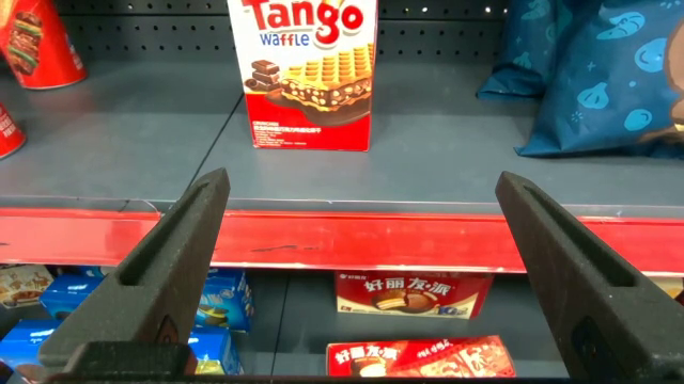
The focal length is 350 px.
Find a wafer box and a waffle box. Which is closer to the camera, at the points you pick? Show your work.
Wafer box: pixel (468, 356), depth ≈ 49.8 cm
Waffle box: pixel (322, 48), depth ≈ 26.3 cm
Depths: 26.3 < 49.8
Answer: waffle box
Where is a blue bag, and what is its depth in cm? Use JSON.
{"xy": [611, 111], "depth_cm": 26.3}
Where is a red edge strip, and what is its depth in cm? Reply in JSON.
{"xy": [312, 240], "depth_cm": 26.6}
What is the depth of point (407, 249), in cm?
26.3
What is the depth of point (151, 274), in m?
0.078
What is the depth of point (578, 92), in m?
0.270
